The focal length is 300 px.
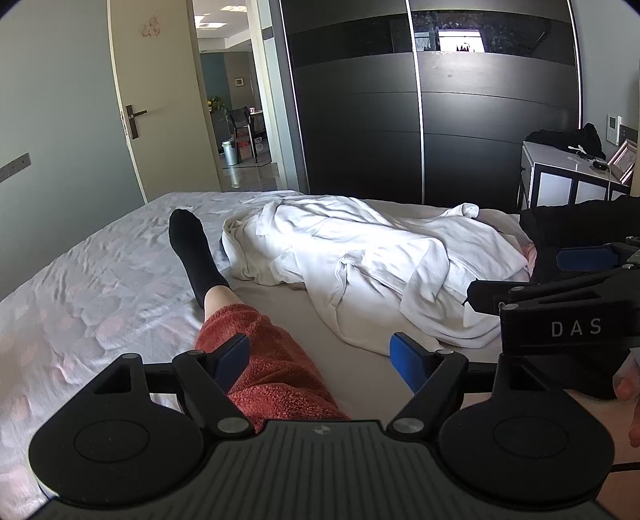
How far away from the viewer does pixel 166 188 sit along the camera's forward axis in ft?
6.613

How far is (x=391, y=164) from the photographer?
1715 mm

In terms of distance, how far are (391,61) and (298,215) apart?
1347 mm

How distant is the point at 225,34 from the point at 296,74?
4.358 metres

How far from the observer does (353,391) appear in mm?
359

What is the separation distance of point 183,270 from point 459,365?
70.1cm

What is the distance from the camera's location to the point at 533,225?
20.29 inches

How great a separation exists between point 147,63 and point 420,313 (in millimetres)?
2439

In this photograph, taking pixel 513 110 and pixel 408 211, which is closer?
pixel 408 211

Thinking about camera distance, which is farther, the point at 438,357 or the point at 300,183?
the point at 300,183

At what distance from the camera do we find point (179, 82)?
185.6cm

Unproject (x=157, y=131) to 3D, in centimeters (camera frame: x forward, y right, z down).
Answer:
(181.7, -123.8, -102.7)

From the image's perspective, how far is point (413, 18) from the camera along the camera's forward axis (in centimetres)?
113.8

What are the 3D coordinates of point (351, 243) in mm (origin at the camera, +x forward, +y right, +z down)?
(539, 52, -44)

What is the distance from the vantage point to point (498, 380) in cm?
7.3

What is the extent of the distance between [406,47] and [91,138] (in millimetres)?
2093

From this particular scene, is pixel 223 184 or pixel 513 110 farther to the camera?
pixel 223 184

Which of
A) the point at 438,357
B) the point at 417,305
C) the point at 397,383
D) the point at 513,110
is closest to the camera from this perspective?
the point at 438,357

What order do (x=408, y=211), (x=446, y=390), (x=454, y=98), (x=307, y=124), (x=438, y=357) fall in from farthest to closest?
(x=307, y=124)
(x=454, y=98)
(x=408, y=211)
(x=438, y=357)
(x=446, y=390)

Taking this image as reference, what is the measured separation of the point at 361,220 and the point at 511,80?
132.0cm

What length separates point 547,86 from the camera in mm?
950

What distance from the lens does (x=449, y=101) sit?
1312 mm

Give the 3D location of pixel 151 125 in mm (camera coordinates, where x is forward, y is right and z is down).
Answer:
(1758, -1270, -1055)
